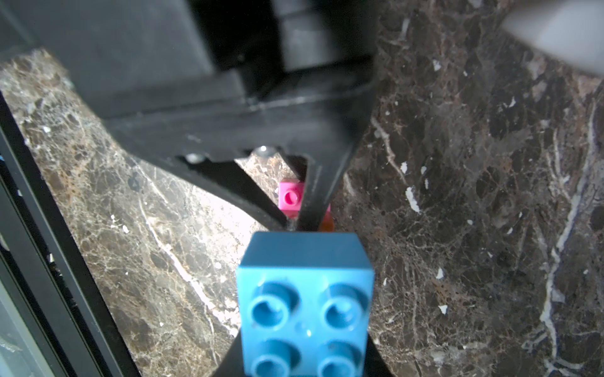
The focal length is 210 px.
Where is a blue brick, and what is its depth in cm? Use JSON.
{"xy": [305, 275], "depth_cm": 5.0}
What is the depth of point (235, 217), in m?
0.152
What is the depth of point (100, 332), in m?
0.173
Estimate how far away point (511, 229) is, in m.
0.149
